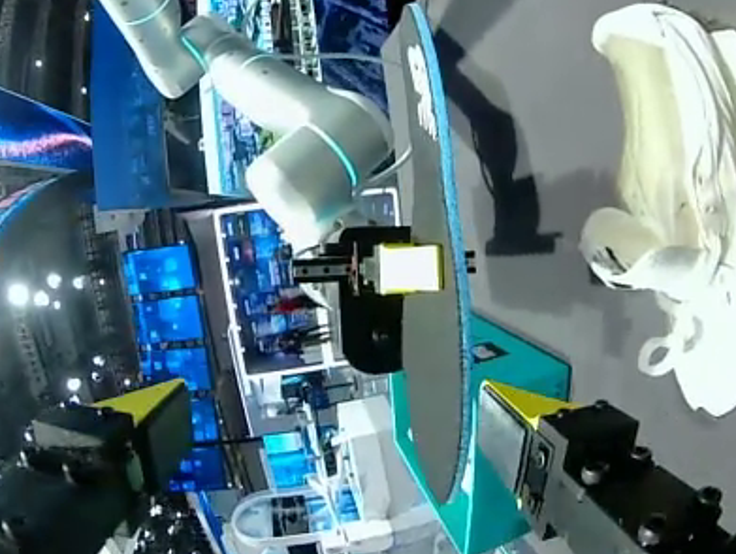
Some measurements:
The spot at pixel (153,262) is how far from the spot at pixel (215,411), in centimeters? Answer in JSON.
Answer:
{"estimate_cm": 277}
Could you check if the spot at pixel (366,370) is closer to the camera than 10 cm? Answer in JSON.
Answer:
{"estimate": false}
Is the separation between the spot at pixel (153,262) and the camera under 300 cm? Answer in JSON.
Answer:
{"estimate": false}
Ranking the spot at pixel (223,504) and the spot at pixel (426,413) by distance from the camera, which comes out farther? Answer in JSON.
Answer:
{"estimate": "spot at pixel (223,504)"}
Along the viewing direction, how far away is the spot at pixel (243,230), in centimeters? Answer in JSON.
Answer:
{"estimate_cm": 597}
